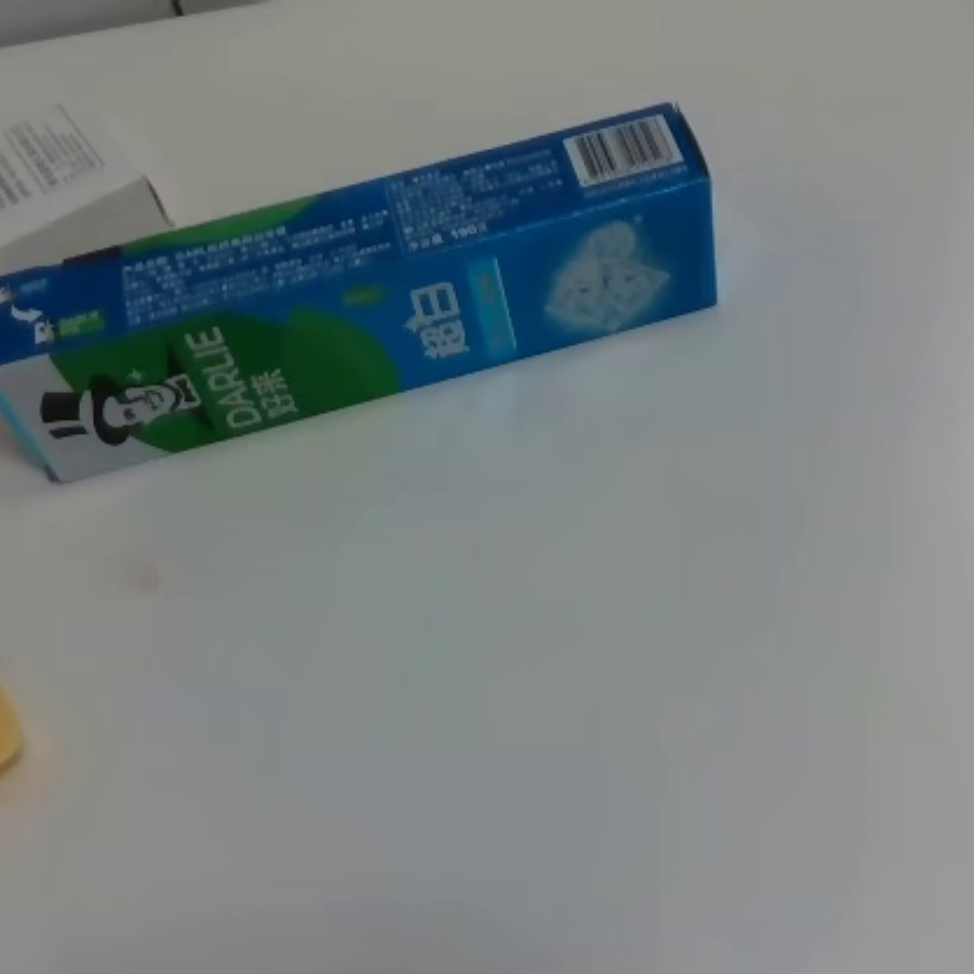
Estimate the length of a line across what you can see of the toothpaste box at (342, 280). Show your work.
Physical size ≈ 6.5 cm
Edge pixels: (320, 195), (373, 398)
Apparent size = √((373 − 320)² + (398 − 195)²) = 210 px
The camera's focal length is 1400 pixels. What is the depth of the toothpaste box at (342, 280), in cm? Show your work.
Depth = focal length × physical size / apparent size = 1400 × 6.5 / 210 = 43.3 cm
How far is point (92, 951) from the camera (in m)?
0.352
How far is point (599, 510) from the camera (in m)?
0.430
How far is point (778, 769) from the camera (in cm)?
37.1
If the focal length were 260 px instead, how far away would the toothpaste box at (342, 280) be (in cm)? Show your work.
Depth = focal length × physical size / apparent size = 260 × 6.5 / 210 = 8.0 cm
